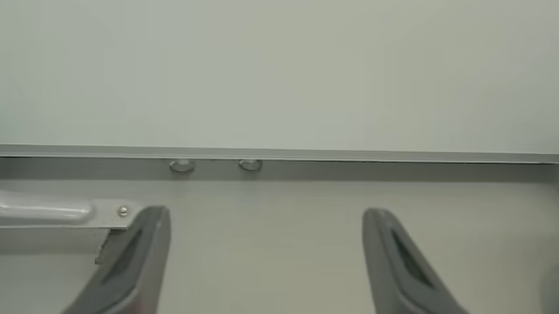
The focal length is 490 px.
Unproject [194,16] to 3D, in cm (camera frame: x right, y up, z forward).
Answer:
(-9.8, 16.1, 56.4)

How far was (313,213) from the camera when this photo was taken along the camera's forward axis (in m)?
0.728

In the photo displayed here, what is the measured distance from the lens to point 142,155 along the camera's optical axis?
2.214 ft

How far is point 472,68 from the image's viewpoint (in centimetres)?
67.3

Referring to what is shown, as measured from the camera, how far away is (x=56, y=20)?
539 mm

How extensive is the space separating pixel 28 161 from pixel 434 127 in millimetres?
610

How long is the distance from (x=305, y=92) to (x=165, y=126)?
193 mm

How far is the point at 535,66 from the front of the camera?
68.9 cm

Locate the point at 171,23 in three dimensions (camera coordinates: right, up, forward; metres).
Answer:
(-0.124, 0.153, 0.563)

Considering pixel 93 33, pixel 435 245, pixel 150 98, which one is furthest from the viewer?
pixel 435 245

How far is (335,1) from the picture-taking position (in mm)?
583

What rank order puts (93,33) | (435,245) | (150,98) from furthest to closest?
(435,245)
(150,98)
(93,33)

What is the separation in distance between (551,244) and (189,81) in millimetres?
593

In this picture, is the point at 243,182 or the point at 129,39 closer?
the point at 129,39

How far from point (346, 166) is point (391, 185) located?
81mm

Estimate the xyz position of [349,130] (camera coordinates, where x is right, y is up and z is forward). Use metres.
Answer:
(0.100, 0.037, 0.707)

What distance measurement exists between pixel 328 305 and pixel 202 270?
16.7 cm

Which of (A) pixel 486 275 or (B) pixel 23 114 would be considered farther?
(A) pixel 486 275

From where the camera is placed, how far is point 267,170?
2.600 feet

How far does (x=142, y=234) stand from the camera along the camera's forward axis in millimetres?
93

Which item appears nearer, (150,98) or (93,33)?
(93,33)

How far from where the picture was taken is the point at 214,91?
0.630m

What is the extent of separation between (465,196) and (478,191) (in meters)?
0.033
